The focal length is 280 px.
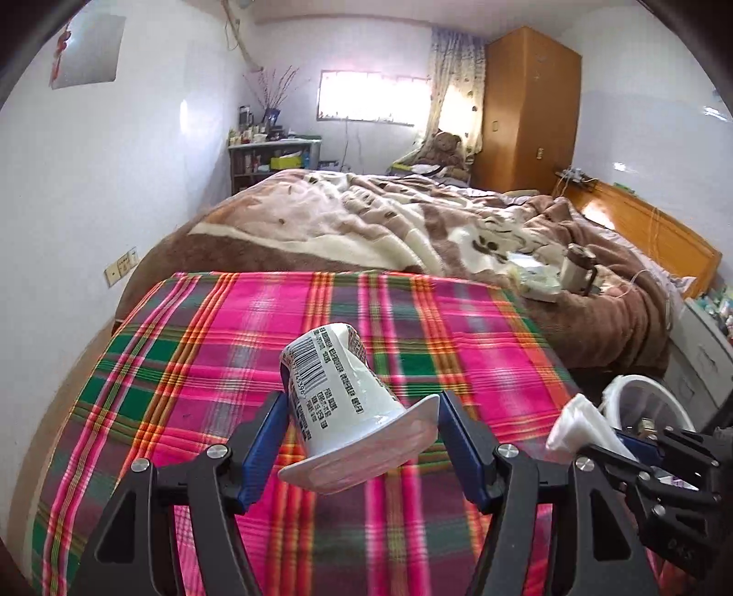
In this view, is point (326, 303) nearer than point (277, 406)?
No

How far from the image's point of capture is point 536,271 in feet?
1.859

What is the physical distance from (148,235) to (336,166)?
5.769ft

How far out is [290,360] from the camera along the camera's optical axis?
128mm

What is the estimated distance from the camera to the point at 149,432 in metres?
0.172

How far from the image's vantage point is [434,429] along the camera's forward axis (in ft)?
0.333

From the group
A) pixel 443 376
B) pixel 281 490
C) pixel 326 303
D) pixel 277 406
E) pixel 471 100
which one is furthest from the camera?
pixel 471 100

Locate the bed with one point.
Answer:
(367, 220)

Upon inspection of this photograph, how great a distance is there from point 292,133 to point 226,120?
653mm

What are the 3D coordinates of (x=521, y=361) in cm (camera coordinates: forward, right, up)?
(28.9, 18.1, -7.0)

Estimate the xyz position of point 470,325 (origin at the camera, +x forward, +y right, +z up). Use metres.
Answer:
(0.340, 0.132, -0.033)

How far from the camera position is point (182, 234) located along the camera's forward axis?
1.835ft

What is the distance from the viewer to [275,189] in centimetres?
96.7

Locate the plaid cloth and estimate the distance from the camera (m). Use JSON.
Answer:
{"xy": [193, 367], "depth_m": 0.243}

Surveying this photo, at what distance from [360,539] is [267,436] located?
4.80 inches

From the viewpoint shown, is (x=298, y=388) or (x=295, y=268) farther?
(x=295, y=268)

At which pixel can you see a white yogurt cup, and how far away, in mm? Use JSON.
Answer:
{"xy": [342, 390], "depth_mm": 107}

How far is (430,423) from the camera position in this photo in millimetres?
99

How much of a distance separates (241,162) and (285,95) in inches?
30.39

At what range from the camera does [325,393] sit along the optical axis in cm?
10.8
